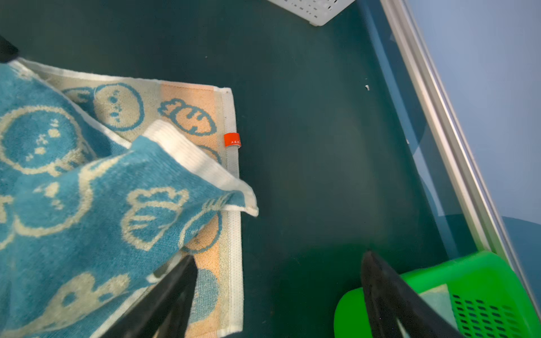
1. To get my fingers lined up with the white perforated basket at (x=318, y=11), which way and how far do I move sideways?
A. 8.5 cm to the left
B. 8.5 cm to the right
B
2. i need the depth for the white perforated basket at (x=318, y=11)
A. 32.7 cm
B. 56.5 cm
A
3. To line the tool tip up with the green basket at (x=493, y=308), do you move up or down in the image?
A. up
B. down
B
